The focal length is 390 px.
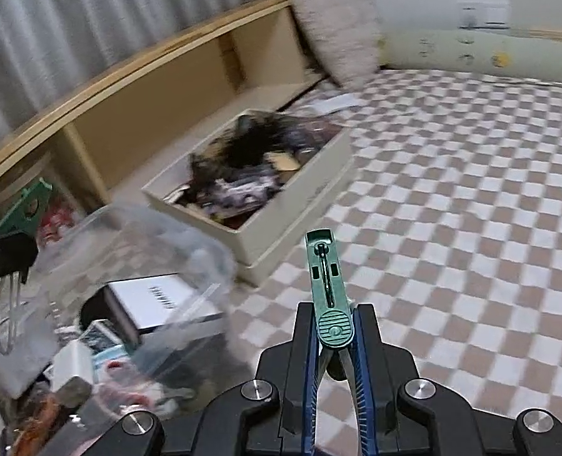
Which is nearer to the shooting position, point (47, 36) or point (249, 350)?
point (249, 350)

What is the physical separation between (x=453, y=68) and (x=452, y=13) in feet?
0.693

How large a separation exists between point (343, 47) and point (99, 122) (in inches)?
26.94

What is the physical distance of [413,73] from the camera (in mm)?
1002

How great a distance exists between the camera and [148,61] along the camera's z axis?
0.697 metres

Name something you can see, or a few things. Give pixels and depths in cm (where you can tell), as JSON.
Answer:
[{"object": "clear container", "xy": [132, 220]}, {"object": "cream box", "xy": [294, 200], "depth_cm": 59.3}, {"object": "white box", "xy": [157, 297], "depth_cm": 37.0}, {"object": "long green bolster", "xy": [519, 62], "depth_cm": 82.3}, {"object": "checkered bed", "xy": [551, 225], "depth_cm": 46.8}]

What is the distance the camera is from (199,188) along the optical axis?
652 millimetres

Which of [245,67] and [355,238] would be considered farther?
[245,67]

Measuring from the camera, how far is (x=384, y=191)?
0.662 metres

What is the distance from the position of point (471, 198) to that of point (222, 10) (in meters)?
1.008

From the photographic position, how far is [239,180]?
22.86 inches

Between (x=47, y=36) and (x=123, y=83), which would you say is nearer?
(x=123, y=83)

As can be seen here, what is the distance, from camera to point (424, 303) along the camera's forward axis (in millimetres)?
462

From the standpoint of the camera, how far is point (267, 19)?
3.286ft

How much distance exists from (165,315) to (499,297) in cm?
38.5

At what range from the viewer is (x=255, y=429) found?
7.2 cm

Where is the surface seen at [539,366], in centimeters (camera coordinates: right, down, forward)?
(27.3, 15.5, 32.9)

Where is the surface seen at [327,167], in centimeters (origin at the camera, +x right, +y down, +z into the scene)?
(7.8, -10.2, 64.0)
